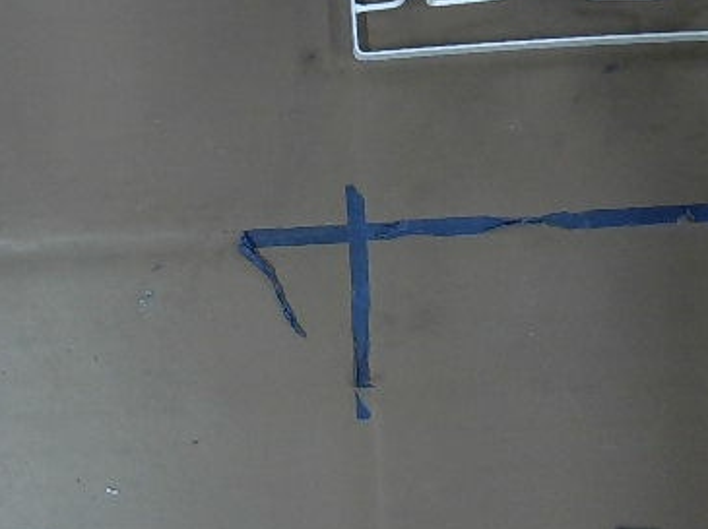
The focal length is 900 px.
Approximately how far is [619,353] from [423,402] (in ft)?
0.357

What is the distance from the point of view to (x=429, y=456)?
0.499 meters

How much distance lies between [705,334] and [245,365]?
249 millimetres

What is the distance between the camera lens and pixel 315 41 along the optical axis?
19.46 inches

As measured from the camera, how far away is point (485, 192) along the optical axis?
1.645ft

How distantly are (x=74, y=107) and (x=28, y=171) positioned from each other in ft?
0.144

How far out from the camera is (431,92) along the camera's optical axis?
49.9cm

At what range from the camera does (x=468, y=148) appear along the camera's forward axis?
0.501 m

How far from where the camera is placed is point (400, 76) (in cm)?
49.8

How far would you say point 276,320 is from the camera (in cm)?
49.3

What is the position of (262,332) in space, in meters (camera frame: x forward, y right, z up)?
(0.493, -0.050, -0.037)

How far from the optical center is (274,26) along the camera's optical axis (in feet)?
1.616

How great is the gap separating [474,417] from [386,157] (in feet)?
0.488

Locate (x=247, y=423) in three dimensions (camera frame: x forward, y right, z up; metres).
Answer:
(0.492, -0.058, -0.087)

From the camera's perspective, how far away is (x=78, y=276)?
1.591ft

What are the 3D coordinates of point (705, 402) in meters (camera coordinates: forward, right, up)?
(0.510, 0.188, -0.074)

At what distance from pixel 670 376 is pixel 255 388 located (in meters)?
0.224

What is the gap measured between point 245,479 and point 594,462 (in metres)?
0.188
